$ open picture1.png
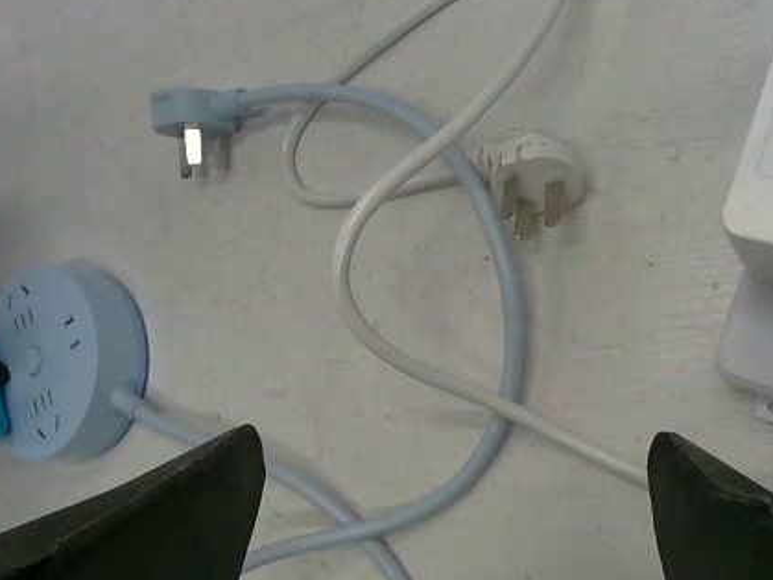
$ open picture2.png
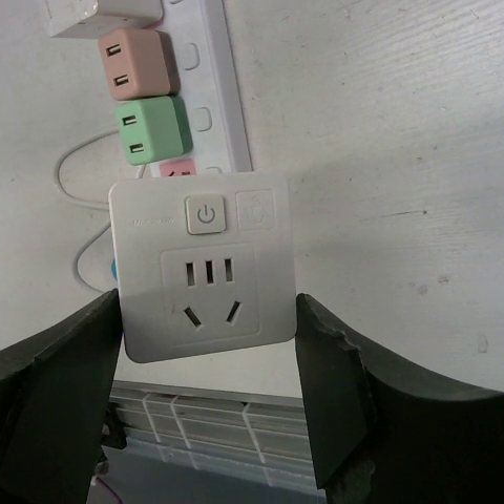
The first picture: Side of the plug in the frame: right.
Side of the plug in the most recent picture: left.
